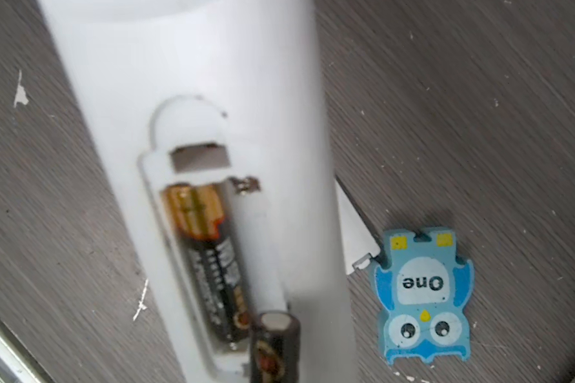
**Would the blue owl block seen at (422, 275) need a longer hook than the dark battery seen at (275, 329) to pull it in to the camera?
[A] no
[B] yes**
B

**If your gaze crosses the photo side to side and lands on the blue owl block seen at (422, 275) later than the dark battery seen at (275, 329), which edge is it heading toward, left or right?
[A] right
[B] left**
A

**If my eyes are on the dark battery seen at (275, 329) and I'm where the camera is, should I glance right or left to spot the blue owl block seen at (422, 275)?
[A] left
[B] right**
B

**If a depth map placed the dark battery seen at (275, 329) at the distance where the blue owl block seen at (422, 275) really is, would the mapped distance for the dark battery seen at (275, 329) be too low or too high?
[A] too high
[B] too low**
A

